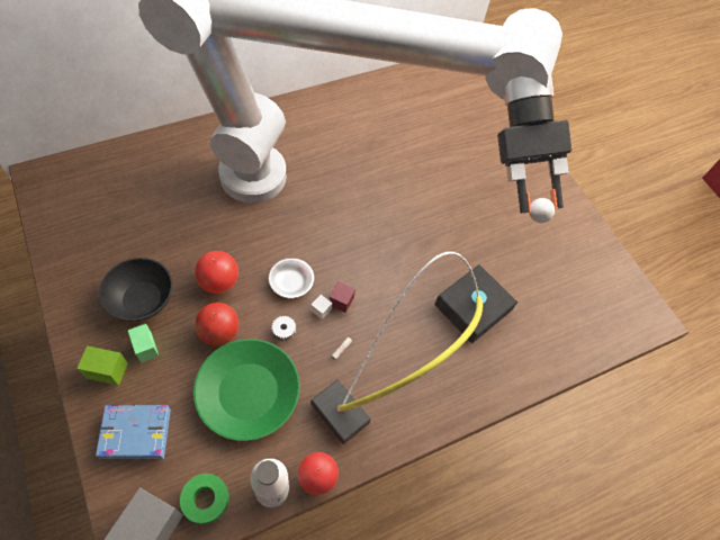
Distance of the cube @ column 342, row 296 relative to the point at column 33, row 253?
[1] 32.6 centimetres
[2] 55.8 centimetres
2
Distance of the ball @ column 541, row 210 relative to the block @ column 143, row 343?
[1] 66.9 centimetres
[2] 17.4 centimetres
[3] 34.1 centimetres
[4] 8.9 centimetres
1
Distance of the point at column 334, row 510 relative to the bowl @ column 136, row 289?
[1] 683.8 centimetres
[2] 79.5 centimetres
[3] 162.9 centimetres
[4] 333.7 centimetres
2
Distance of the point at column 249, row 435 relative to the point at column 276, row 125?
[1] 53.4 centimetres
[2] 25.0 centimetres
1
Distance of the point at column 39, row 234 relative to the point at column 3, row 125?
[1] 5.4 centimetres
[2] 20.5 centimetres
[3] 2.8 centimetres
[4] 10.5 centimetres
2
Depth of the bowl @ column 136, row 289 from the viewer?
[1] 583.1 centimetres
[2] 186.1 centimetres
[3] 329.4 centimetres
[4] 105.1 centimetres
4
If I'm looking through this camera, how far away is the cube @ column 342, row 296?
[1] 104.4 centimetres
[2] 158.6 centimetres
1
